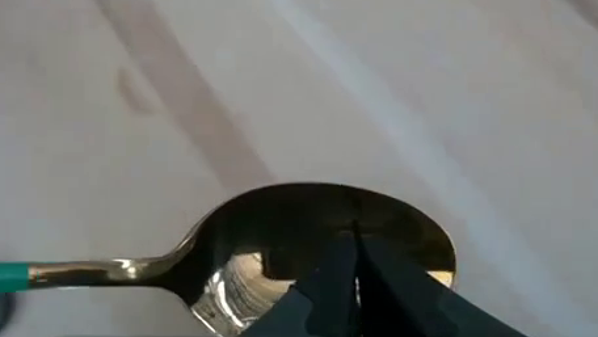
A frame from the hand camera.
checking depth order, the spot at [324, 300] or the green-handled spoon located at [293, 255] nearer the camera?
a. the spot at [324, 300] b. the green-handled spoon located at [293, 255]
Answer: a
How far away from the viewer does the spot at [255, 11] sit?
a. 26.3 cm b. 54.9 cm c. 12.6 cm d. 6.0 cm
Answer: c
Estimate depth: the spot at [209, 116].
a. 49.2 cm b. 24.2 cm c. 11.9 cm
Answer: c
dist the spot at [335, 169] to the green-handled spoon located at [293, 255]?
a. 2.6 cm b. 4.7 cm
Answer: a
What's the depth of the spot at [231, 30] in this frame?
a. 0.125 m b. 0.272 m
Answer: a
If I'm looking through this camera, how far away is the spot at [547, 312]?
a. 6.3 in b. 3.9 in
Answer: b
